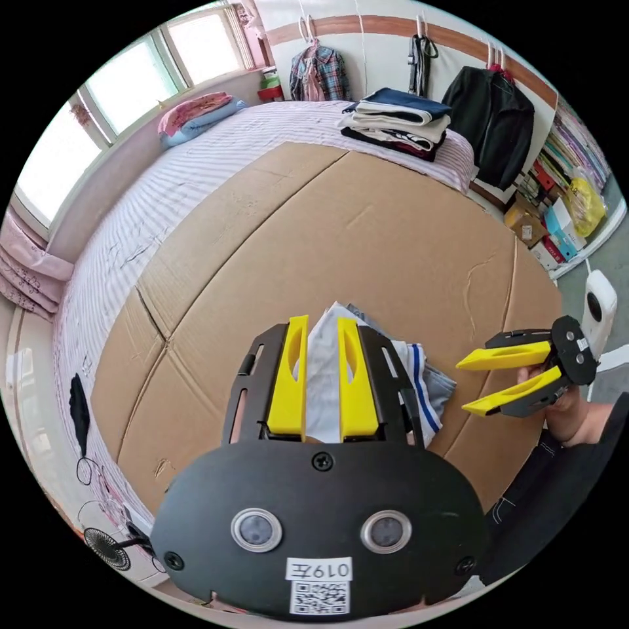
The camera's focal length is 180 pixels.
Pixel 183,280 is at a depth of 0.329 m.
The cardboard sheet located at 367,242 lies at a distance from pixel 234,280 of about 0.245 m.
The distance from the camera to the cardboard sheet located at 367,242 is 0.299 m.
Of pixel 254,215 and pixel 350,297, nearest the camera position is pixel 350,297.
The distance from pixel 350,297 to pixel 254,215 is 0.279 m.
